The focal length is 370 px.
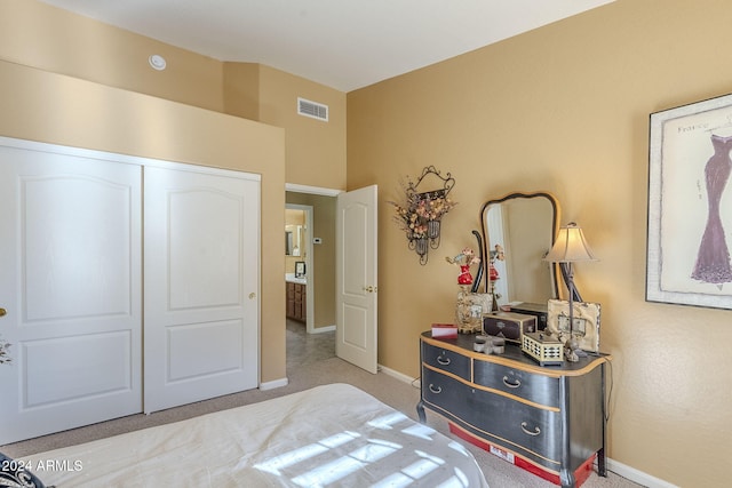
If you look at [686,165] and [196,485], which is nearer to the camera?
[196,485]

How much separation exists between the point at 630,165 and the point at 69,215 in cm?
387

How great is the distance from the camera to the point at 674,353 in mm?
2170

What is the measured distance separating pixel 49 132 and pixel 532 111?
353cm

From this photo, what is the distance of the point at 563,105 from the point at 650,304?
1.47 m

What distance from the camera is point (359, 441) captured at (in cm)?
143

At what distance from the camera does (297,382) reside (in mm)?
3773

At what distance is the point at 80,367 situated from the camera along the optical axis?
2725mm

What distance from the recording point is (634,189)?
7.59ft

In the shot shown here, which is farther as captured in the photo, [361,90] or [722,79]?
[361,90]

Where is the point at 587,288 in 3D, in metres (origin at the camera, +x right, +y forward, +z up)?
(1.52, 2.51, -0.31)

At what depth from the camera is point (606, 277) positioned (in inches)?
95.7

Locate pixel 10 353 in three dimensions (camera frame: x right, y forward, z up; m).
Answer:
(-2.40, 2.47, -0.74)

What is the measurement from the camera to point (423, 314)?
367cm

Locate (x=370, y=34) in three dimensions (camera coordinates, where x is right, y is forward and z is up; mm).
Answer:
(35, 3158, 1805)

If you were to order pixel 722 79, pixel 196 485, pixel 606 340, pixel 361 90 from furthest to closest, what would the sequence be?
pixel 361 90, pixel 606 340, pixel 722 79, pixel 196 485

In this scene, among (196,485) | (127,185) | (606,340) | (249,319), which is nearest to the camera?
(196,485)

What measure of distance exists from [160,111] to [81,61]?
2.77 ft

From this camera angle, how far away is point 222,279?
11.0 feet

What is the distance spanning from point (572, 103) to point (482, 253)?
50.1 inches

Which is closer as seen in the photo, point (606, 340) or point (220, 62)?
point (606, 340)

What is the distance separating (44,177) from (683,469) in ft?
14.7

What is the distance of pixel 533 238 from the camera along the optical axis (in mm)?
2721
